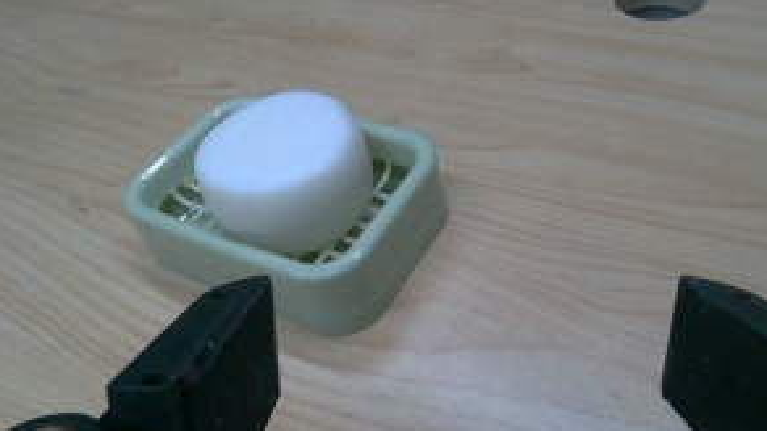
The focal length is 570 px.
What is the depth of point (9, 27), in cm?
44.8
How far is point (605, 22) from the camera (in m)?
0.324
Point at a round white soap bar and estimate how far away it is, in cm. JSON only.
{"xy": [284, 156], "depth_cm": 20.5}
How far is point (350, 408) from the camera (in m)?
0.199
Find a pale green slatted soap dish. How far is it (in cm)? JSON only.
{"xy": [337, 285], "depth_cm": 19.8}
